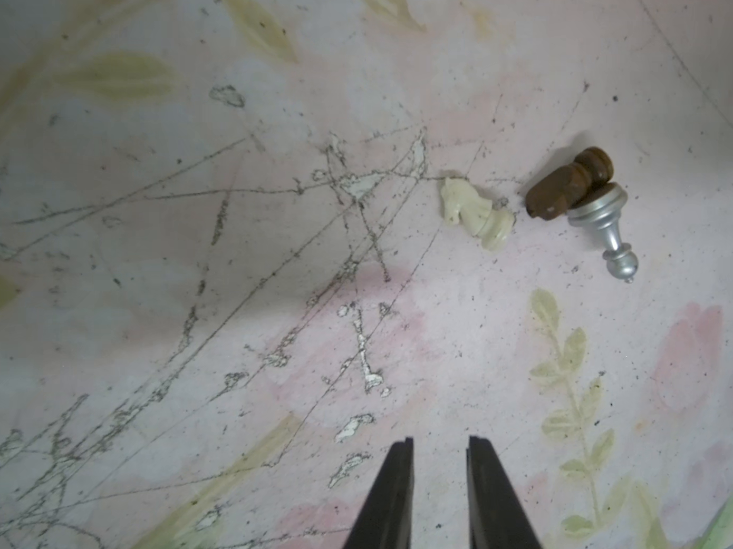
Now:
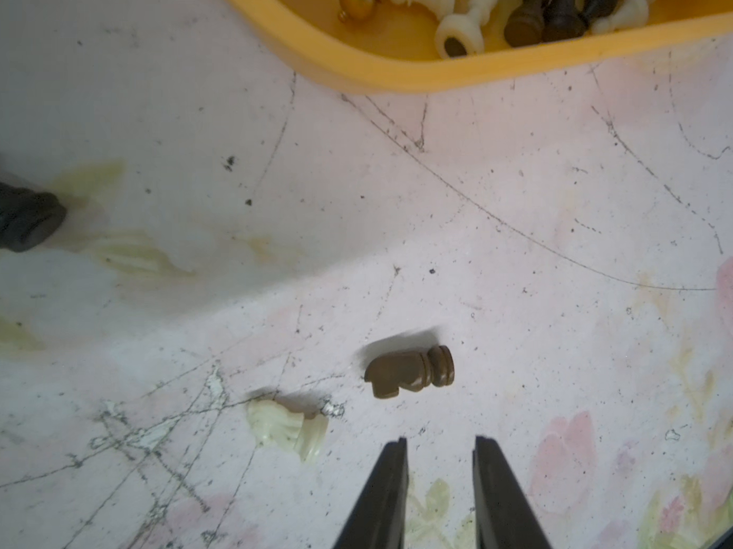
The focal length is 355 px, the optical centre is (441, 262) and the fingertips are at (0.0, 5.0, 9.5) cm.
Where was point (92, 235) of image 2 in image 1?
out of view
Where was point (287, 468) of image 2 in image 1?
[459, 263]
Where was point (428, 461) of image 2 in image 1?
[574, 304]
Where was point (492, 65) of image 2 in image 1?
out of view
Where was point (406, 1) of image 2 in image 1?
out of view
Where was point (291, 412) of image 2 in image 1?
[481, 197]
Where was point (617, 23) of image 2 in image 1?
out of view
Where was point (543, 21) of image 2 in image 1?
out of view
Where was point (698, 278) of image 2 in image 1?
out of view
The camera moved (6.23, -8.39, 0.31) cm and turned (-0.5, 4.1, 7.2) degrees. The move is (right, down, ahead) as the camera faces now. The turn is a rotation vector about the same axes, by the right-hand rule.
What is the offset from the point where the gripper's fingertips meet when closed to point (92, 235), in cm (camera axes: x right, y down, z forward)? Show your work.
In image 1: out of view, so can't triangulate
Estimated depth ≈ 11.4 cm
Right of the camera = (x - centre x) * depth / focal length = (92 - 441) * 11.4 / 355 = -11.2 cm
Down from the camera = (y - centre y) * depth / focal length = (235 - 262) * 11.4 / 355 = -0.9 cm
From the fingertips = (right, down, depth) - fingertips = (-11.2, -0.9, 11.4) - (0.0, 5.0, 9.5) = (-11.2, -5.9, 1.9) cm
If I closed now, would that point be between the fingertips? no
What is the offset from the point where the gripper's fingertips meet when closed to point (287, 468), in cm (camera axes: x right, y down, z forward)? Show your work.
In image 1: (459, 263)
Lens distortion: small
Without the rotation = (459, 263) rotated by (0.5, -4.1, -7.2) degrees = (433, 259)
Disparity in y = 259 - 468 = -209 px
Pixels from centre = 259 - 262 = -3 px
Depth = (focal length * move down - pixels from centre * move ahead) / disparity = (355 * (-8.39) - (-3) * 0.31) / (-209) = (-2978.45 - (-0.93)) / (-209) = -2977.52 / (-209) = 14.2 cm
Right of the camera ≈ -6.2 cm
Down from the camera ≈ 7.7 cm
From the fingertips = (right, down, depth) - fingertips = (-6.2, 7.7, 14.2) - (0.0, 5.0, 9.5) = (-6.2, 2.7, 4.7) cm
If I closed now, would that point be between the fingertips? no
